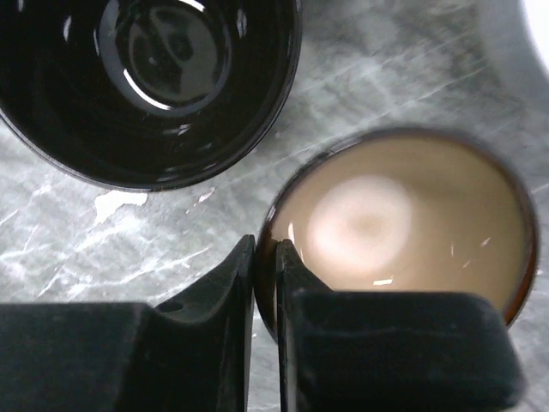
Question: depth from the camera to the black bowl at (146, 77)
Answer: 15.9 centimetres

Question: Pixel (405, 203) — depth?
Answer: 14.9 centimetres

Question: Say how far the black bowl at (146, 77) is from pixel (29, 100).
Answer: 5.1 centimetres

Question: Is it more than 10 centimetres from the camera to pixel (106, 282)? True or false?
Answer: true

